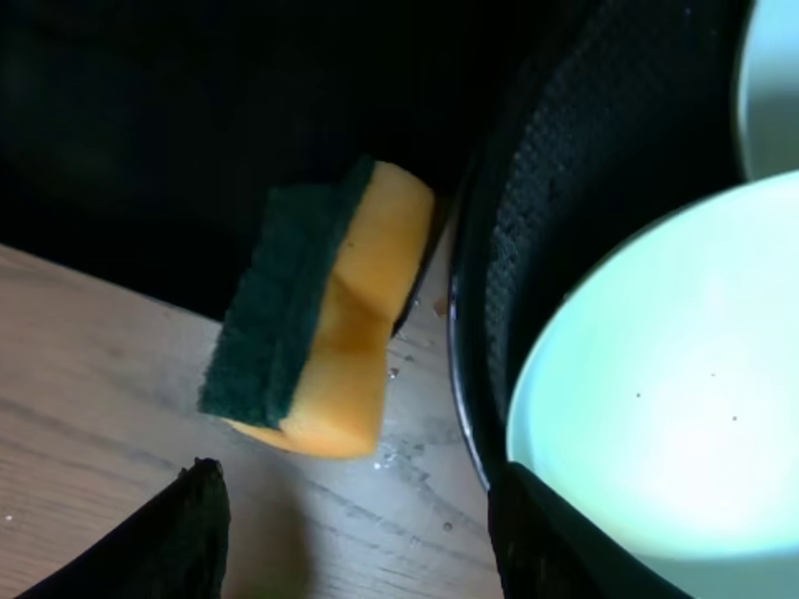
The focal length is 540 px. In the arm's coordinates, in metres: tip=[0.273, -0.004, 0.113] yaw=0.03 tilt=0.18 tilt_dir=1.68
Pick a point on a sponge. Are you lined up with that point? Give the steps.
Sponge: at (297, 373)
Going straight down, the gripper lands at: (358, 368)
Gap right in the image ≈ -0.016 m
Gap up in the image ≈ 0.000 m
Image right, in the arm's axes = (cos(yaw), sin(yaw)) = (cos(0.03), sin(0.03)) = (1.000, 0.030)
Image up, in the arm's axes = (-sin(yaw), cos(yaw)) = (-0.030, 1.000)
Move = gap right × image right + gap up × image up = -0.016 × (1.000, 0.030) + 0.000 × (-0.030, 1.000) = (-0.016, 0.000) m
New position = tip + move = (0.273, -0.004) + (-0.016, 0.000) = (0.257, -0.004) m
Length of the move = √((-0.016)² + 0.000²) = 0.016 m
Lined up (within 0.02 m)? 0.016 < 0.02, so yes
